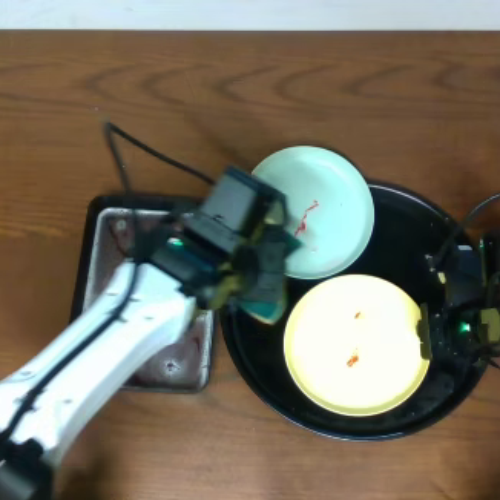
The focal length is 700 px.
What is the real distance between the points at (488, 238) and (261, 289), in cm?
23.9
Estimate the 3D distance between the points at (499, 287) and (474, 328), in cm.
5.3
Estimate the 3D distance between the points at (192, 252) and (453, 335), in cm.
36.0
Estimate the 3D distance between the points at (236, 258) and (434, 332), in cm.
27.2
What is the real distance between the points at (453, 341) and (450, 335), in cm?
0.8
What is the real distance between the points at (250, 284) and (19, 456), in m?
0.34
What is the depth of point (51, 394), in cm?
45.7
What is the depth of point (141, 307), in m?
0.52
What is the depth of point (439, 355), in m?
0.79
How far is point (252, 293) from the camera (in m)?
0.73
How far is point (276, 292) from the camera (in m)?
0.72
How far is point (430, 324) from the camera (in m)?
0.79
